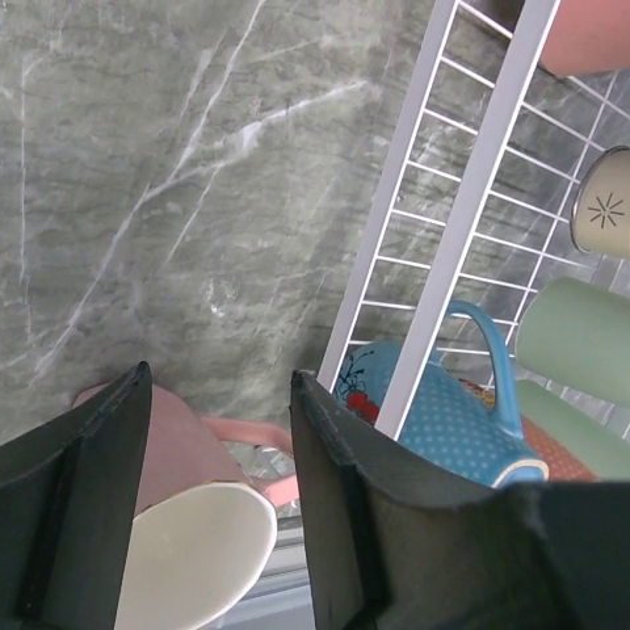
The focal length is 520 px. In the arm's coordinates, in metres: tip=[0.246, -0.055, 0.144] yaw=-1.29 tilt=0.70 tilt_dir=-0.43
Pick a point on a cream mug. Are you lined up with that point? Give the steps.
Cream mug: at (617, 210)
Spot straight below the gripper: (100, 265)
Gap right in the picture ≈ 0.320 m
Gap up in the picture ≈ 0.018 m
Picture right, in the arm's axes = (cos(yaw), sin(yaw)) = (cos(-1.29), sin(-1.29)) = (0.277, -0.961)
Picture up, in the arm's axes = (-sin(yaw), cos(yaw)) = (0.961, 0.277)
Move = gap right * picture right + gap up * picture up = 0.320 * (0.277, -0.961) + 0.018 * (0.961, 0.277) = (0.106, -0.303) m
Goal = tip + move = (0.246, -0.055) + (0.106, -0.303) = (0.352, -0.358) m
Distance to move = sqrt(0.106^2 + (-0.303)^2) = 0.321 m
Lined up (within 0.02 m)? 0.321 >= 0.02, so no
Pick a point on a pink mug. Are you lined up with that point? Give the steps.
Pink mug: at (206, 521)
Spot straight below the gripper: (100, 265)
Gap right in the picture ≈ 0.013 m
Gap up in the picture ≈ -0.090 m
Picture right, in the arm's axes = (cos(yaw), sin(yaw)) = (cos(-1.29), sin(-1.29)) = (0.277, -0.961)
Picture up, in the arm's axes = (-sin(yaw), cos(yaw)) = (0.961, 0.277)
Move = gap right * picture right + gap up * picture up = 0.013 * (0.277, -0.961) + (-0.090) * (0.961, 0.277) = (-0.083, -0.037) m
Goal = tip + move = (0.246, -0.055) + (-0.083, -0.037) = (0.163, -0.092) m
Distance to move = sqrt((-0.083)^2 + (-0.037)^2) = 0.091 m
Lined up (within 0.02 m)? 0.091 >= 0.02, so no
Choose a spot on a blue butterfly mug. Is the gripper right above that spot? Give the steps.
Blue butterfly mug: at (474, 440)
Spot straight below the gripper: (100, 265)
Gap right in the picture ≈ 0.137 m
Gap up in the picture ≈ -0.070 m
Picture right, in the arm's axes = (cos(yaw), sin(yaw)) = (cos(-1.29), sin(-1.29)) = (0.277, -0.961)
Picture up, in the arm's axes = (-sin(yaw), cos(yaw)) = (0.961, 0.277)
Move = gap right * picture right + gap up * picture up = 0.137 * (0.277, -0.961) + (-0.070) * (0.961, 0.277) = (-0.029, -0.151) m
Goal = tip + move = (0.246, -0.055) + (-0.029, -0.151) = (0.217, -0.206) m
Distance to move = sqrt((-0.029)^2 + (-0.151)^2) = 0.154 m
Lined up (within 0.02 m)? 0.154 >= 0.02, so no
